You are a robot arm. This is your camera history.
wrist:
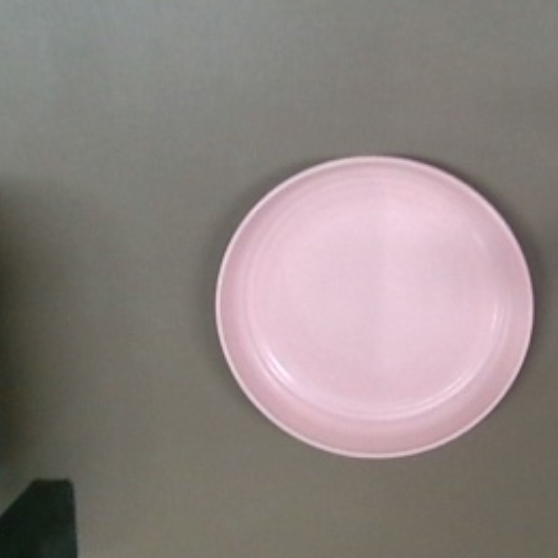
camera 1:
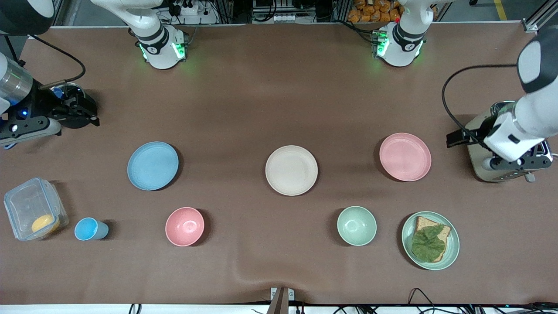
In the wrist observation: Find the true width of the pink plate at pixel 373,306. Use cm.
20.2 centimeters
